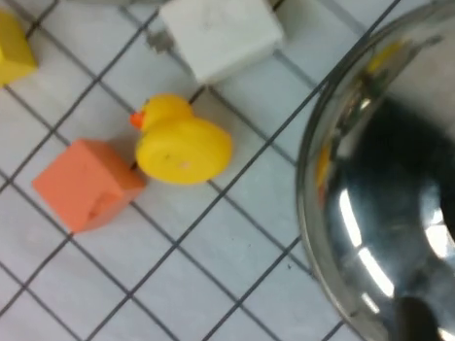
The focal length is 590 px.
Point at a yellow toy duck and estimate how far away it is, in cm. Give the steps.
Location: (182, 149)
Edge pixels: (136, 113), (215, 176)
Size in the image = √((215 − 136)² + (176 − 113)²) = 101 px
Physical size ≈ 5.2 cm
Distance from the camera = focal length × physical size / size in the image = 590 × 5.2 / 101 = 30.4 cm
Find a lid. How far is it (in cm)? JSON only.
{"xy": [441, 173], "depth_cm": 27.3}
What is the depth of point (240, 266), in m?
0.33
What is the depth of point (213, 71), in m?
0.30
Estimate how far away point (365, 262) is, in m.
0.29
